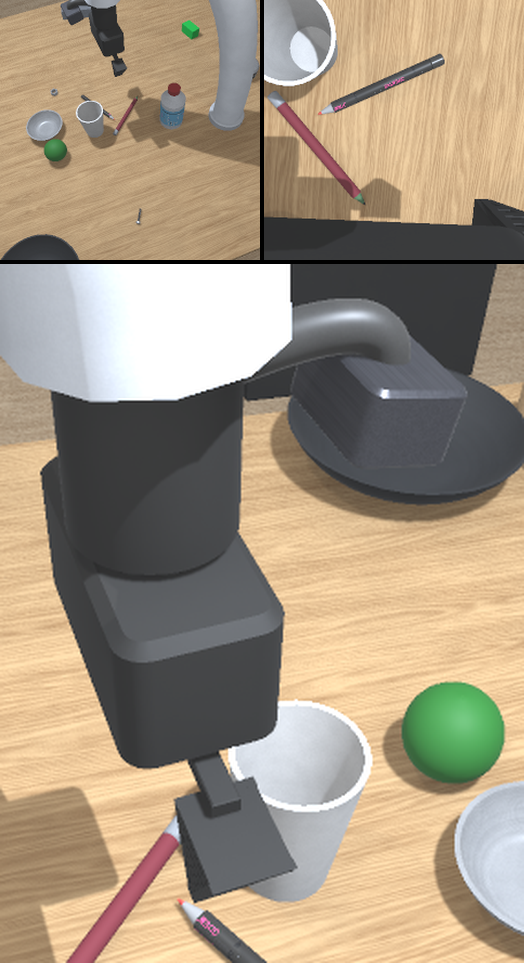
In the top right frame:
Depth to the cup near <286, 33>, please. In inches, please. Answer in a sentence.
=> In this image, the depth of the cup near <286, 33> is roughly 11in.
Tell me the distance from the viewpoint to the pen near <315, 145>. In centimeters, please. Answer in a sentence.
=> From the lens, the pen near <315, 145> is about 30cm away.
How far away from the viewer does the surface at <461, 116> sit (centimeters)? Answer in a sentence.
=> Along the camera's viewing axis, the surface at <461, 116> is 31cm out.
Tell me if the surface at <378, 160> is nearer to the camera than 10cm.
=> no
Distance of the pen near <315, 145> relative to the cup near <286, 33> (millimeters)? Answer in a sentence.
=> The cup near <286, 33> and the pen near <315, 145> sit about 103mm from each other.
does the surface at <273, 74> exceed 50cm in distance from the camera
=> no
